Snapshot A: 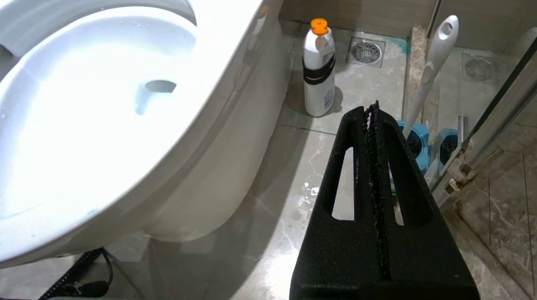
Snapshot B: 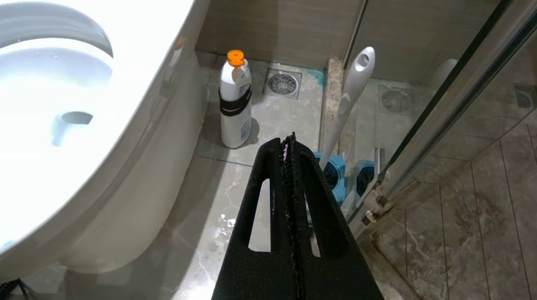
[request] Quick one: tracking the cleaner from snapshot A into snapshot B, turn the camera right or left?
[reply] left
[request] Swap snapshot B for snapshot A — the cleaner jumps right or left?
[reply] right
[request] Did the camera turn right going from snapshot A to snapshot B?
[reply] yes
